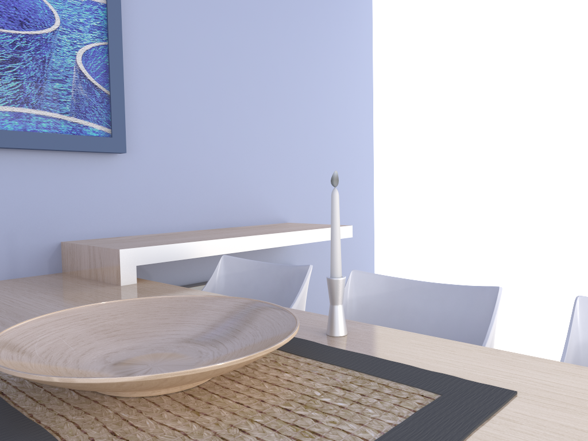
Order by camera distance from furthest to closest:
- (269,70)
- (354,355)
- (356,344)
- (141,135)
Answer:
(269,70) → (141,135) → (356,344) → (354,355)

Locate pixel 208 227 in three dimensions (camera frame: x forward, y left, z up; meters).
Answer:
(2.53, 0.43, -0.04)

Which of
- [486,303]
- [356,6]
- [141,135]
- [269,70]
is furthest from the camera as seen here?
[356,6]

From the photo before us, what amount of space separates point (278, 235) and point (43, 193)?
3.12 ft

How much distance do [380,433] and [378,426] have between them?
0.06 ft

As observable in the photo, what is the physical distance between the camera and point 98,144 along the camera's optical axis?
203 cm

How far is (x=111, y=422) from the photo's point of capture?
0.68 metres

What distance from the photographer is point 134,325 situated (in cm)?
101

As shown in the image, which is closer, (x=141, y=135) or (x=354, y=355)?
(x=354, y=355)

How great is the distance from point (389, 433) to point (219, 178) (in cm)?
206

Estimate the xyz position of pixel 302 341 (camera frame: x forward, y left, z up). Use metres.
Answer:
(1.02, -0.02, -0.24)

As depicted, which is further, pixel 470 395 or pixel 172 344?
pixel 172 344

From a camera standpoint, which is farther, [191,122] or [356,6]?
[356,6]

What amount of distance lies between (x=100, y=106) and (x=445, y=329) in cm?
155

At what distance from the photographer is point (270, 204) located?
2.84m

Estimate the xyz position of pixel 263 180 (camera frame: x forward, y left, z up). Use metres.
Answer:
(2.80, 0.17, 0.22)

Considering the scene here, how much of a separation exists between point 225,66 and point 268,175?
62 centimetres

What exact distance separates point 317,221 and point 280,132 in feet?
1.99

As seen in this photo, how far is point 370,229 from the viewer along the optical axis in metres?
3.56

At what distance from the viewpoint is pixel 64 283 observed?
176 cm

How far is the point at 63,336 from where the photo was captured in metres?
0.91

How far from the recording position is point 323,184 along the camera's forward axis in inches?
125

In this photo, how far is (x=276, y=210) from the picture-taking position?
288 cm
